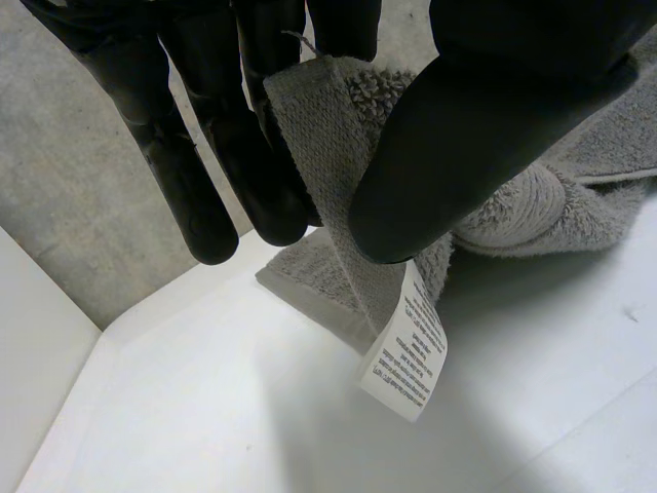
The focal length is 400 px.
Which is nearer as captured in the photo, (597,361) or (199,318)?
(597,361)

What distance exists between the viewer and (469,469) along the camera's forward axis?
153mm

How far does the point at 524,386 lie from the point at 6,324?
519mm

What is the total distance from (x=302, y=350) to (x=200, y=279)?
1.038ft

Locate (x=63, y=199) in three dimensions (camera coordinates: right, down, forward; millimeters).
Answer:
(-374, -70, 561)

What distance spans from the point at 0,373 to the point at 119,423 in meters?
0.17

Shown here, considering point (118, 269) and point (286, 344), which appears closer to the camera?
point (286, 344)

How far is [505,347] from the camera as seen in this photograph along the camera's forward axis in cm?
19.3

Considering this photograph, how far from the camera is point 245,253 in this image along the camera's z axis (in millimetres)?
552

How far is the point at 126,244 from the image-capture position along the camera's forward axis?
1.969 ft

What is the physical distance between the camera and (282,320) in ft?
1.10

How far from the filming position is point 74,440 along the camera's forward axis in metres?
0.35

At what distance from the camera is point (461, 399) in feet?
0.60

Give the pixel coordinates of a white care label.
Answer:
(406,353)

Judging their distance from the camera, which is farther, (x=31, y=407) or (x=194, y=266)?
(x=194, y=266)

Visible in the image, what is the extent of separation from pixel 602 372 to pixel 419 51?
1.982ft

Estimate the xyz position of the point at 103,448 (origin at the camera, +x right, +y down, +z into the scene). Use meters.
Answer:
(-0.177, 0.155, 0.312)

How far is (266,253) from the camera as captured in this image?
0.51m
